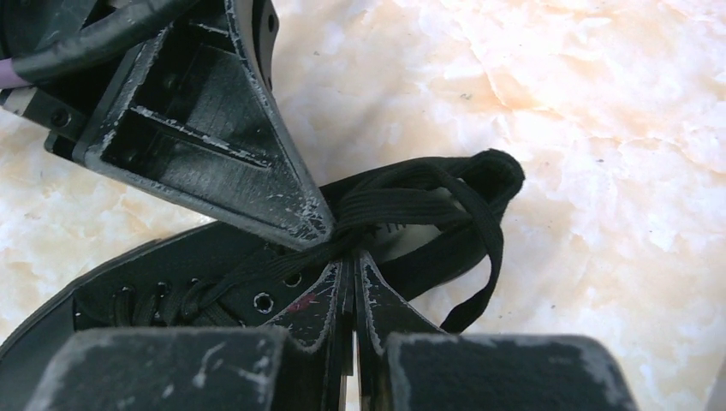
How far must I translate sideways so my jaws align with the shoe near (210, 277)? Give it in centimetres.
left: 6.5
